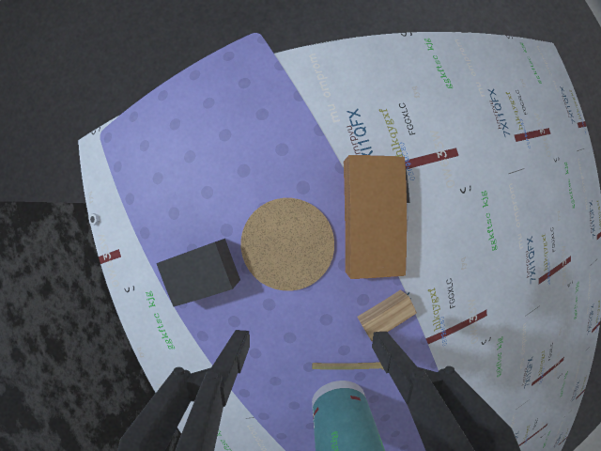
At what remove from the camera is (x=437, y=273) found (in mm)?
270

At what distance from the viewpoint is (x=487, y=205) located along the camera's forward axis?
267 mm

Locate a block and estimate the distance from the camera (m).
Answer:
(387, 314), 0.243 m

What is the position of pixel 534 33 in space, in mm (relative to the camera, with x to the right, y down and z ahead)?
(1855, -1526, 1142)

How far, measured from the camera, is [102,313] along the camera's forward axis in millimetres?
511

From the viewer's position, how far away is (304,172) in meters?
0.262

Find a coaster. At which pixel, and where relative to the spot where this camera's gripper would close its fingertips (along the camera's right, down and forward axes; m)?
(287, 244), offset (-0.019, -0.049, 0.115)

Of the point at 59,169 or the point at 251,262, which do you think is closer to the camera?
the point at 251,262

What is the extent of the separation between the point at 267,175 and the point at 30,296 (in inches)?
20.23

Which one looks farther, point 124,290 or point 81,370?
point 81,370

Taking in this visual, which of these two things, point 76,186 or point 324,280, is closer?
point 324,280

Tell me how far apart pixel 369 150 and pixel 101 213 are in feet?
1.042

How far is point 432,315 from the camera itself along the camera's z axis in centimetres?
27.2

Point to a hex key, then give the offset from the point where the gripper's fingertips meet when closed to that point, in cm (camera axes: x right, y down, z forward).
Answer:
[346, 365], offset (4.4, 8.8, 11.9)

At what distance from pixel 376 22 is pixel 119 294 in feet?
5.334

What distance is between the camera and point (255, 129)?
0.260 meters

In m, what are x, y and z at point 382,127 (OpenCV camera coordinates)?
(0.087, -0.104, 0.262)

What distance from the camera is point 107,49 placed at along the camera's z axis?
1136 mm

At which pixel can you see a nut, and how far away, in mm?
[92, 219], 261 mm

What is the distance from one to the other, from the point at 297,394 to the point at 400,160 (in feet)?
0.918

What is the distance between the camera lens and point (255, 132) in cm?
26.0
